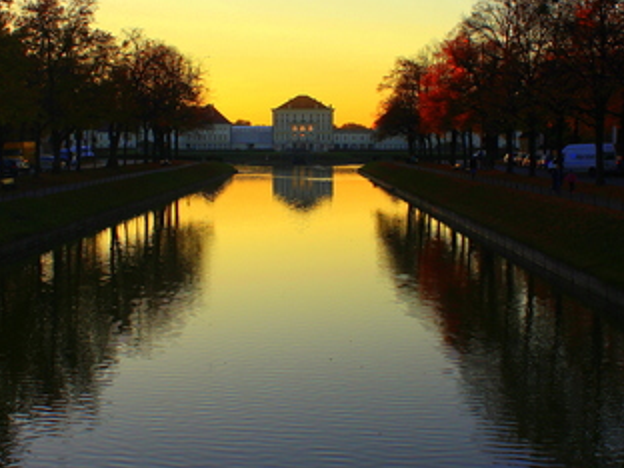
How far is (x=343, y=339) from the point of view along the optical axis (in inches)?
754

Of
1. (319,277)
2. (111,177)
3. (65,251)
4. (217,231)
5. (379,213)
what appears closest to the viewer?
(319,277)

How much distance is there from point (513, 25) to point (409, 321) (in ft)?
157

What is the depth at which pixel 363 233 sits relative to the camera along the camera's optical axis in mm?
42336

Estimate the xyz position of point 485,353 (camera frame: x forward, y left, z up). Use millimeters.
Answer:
(18116, -3062, -2099)

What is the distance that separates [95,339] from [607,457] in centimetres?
1026

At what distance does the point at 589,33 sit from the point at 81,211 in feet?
78.4

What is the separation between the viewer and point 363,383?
15.6 meters

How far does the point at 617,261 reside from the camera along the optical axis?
2676cm

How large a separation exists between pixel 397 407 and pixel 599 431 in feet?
8.91

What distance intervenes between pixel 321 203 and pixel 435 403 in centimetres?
4850

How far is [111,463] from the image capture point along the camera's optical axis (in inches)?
454

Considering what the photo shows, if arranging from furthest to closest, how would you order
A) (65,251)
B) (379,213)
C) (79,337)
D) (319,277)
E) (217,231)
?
(379,213) > (217,231) > (65,251) > (319,277) > (79,337)

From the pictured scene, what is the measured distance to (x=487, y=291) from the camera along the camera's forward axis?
85.0 feet

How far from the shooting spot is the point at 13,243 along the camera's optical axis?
33379 mm

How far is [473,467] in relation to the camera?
11.5 meters

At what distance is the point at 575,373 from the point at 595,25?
30950mm

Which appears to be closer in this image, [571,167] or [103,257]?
[103,257]

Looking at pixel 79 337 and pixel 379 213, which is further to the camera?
pixel 379 213

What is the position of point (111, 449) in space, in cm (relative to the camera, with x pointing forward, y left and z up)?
(1206, 235, -251)

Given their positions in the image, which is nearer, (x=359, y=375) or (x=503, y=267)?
(x=359, y=375)

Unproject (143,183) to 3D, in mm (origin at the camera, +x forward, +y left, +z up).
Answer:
(65984, 10975, 3324)

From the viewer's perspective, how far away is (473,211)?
4719 cm
